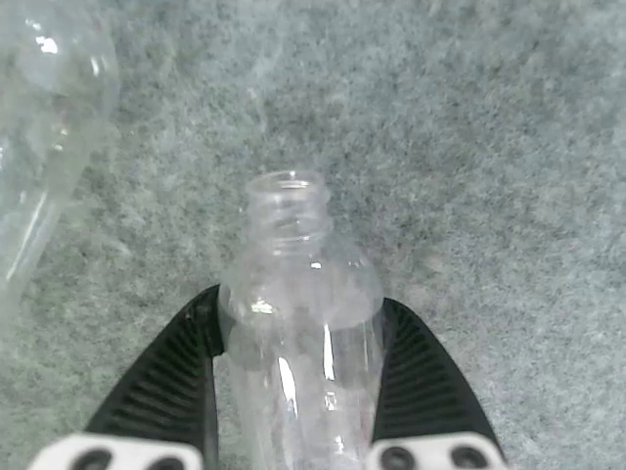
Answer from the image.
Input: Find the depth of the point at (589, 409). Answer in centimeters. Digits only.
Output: 16.7
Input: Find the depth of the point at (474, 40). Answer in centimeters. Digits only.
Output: 12.3
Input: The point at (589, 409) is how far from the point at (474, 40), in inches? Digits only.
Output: 5.5
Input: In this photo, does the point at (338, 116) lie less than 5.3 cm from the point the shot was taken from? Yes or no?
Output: No.
